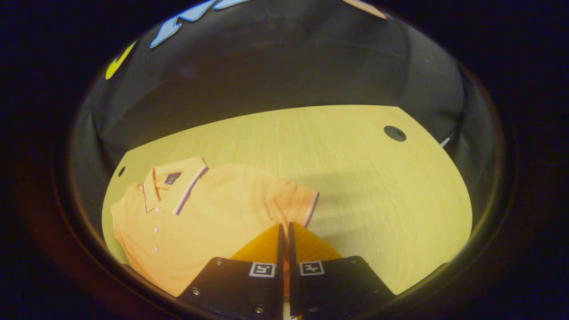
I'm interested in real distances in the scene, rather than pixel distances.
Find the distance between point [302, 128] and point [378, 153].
Around 0.152 m.
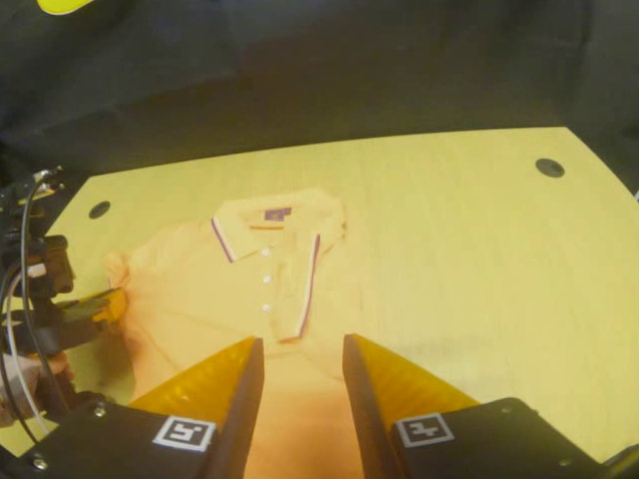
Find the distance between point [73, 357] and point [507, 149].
Around 0.769 m.
